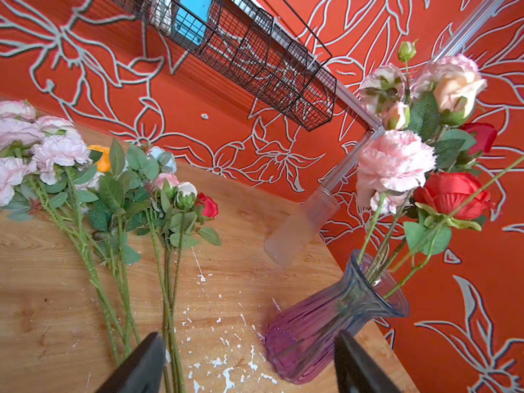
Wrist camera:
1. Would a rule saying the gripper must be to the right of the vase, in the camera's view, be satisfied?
no
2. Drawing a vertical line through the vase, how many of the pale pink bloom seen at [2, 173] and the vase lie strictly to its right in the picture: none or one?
none
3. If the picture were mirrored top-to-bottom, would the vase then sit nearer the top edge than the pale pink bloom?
yes
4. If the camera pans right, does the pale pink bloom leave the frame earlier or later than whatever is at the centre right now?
earlier
